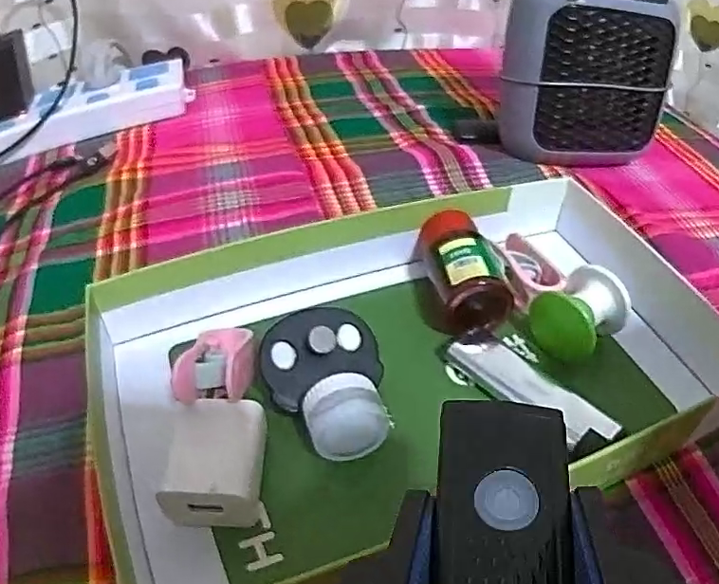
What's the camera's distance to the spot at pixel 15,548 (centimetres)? 17.3cm.
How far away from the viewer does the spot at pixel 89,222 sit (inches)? 12.6in.
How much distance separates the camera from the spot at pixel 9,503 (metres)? 0.186m.
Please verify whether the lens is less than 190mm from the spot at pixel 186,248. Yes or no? No.
